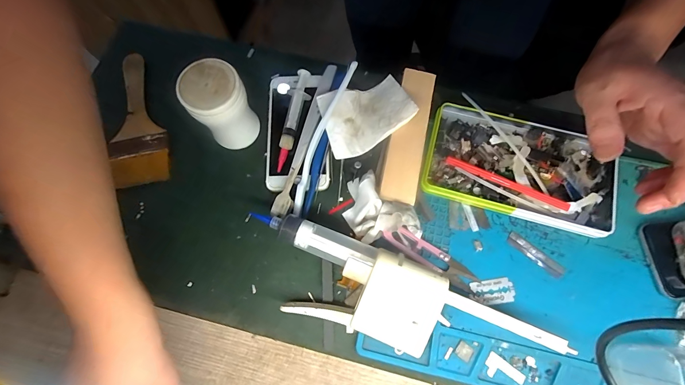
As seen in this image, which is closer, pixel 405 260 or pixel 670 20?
pixel 405 260

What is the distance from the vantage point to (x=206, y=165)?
1.134 feet

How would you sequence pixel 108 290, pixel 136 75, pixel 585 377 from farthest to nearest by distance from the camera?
pixel 136 75 → pixel 585 377 → pixel 108 290

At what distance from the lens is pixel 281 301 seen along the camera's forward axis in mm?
305

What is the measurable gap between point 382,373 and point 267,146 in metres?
0.24

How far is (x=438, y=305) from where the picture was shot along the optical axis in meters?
0.25

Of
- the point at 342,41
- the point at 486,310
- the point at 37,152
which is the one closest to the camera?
the point at 37,152

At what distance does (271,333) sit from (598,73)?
0.36 meters

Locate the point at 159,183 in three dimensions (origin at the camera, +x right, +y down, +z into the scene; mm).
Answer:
(-190, -9, 337)

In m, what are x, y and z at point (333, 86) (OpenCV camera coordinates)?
(-0.009, -0.113, 0.346)

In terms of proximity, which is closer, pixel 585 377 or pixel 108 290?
pixel 108 290

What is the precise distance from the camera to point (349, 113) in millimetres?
335

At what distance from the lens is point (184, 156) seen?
34.6cm

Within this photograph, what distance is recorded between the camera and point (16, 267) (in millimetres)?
311

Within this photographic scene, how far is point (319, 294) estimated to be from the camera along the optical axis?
304 mm

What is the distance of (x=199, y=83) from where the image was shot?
274mm

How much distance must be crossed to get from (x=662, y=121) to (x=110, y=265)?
0.38m

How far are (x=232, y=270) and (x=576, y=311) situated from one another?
325mm

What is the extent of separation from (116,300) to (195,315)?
0.395 ft

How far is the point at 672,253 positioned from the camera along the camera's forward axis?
30.1 centimetres

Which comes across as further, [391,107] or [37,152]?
[391,107]

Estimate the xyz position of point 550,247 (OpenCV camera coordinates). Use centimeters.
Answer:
(20.2, 5.4, 31.6)

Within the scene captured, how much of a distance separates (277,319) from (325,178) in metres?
0.14
